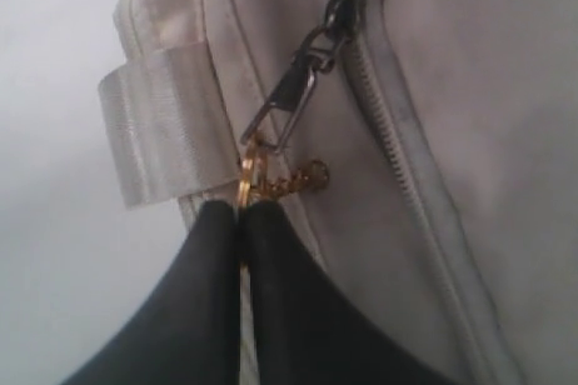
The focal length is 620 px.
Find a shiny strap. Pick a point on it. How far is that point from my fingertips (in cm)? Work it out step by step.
Where the fingertips would meet: at (225, 269), depth ≈ 12.0 cm
Shiny strap: at (173, 146), depth ≈ 16.4 cm
Ahead = object depth - fingertip depth = 16.4 - 12.0 = 4.4 cm
Right of the fingertips ≈ -1.4 cm
Down from the fingertips ≈ -2.1 cm
Straight-line distance = sqrt(ahead^2 + right^2 + down^2) = sqrt(4.4^2 + (-1.4)^2 + (-2.1)^2) = 5.1 cm
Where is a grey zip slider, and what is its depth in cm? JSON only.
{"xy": [343, 5], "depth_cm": 17.2}
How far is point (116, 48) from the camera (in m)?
0.321
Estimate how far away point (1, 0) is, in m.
0.341
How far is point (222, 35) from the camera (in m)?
0.166
